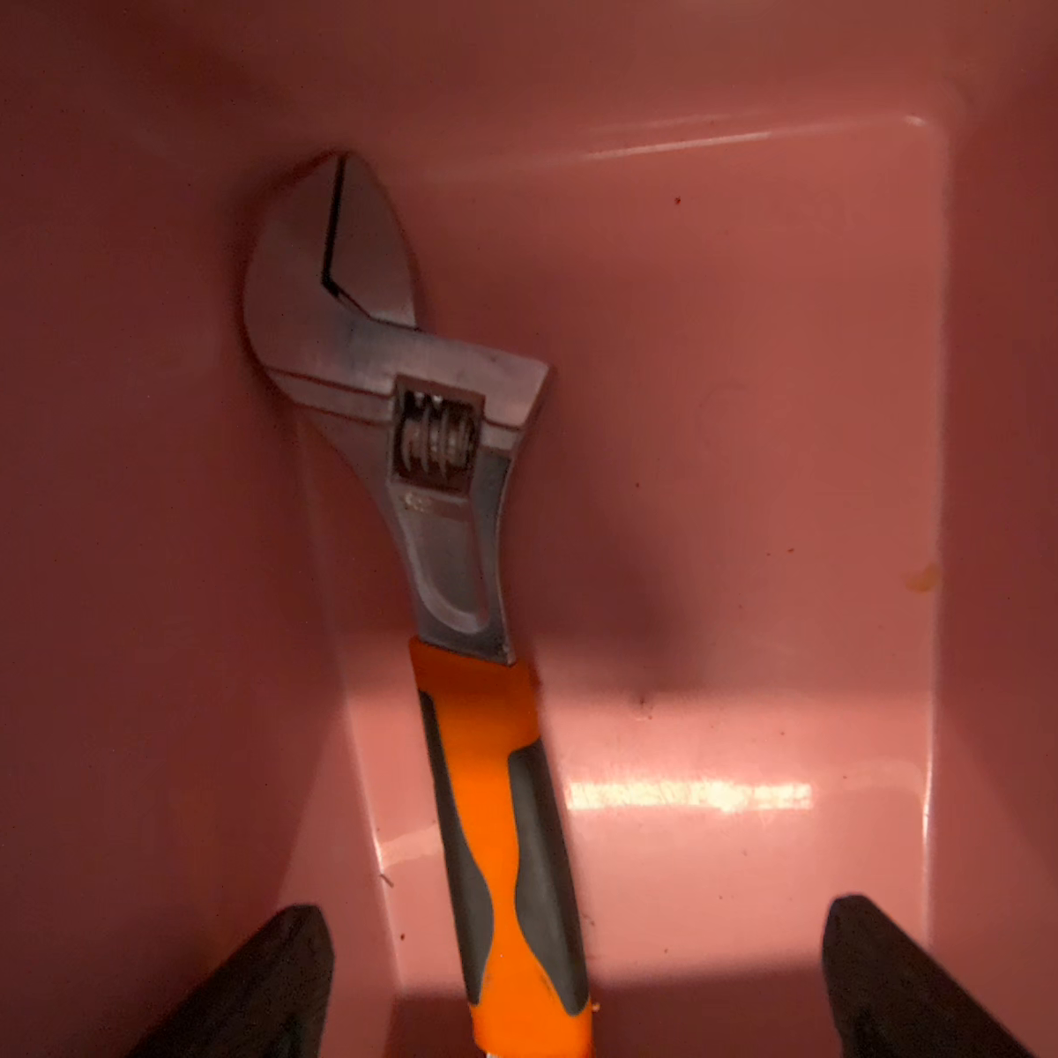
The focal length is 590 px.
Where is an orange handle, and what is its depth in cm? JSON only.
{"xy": [503, 839], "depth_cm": 12.6}
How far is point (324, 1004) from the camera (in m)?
0.091
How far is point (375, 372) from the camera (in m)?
0.109
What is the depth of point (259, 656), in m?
0.108
